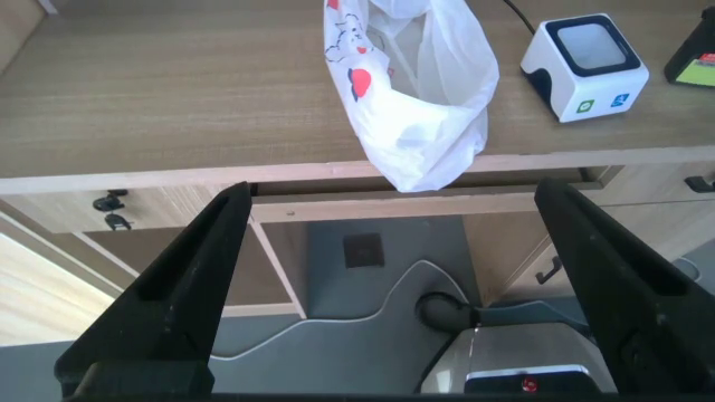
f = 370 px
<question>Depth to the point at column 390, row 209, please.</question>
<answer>52.6 cm</answer>
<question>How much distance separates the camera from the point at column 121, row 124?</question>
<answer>44.2 cm</answer>
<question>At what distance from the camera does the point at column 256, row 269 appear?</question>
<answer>98.8 cm</answer>
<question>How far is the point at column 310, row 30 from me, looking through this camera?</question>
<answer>54.5 cm</answer>
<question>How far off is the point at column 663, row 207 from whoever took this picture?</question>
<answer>58.1 cm</answer>
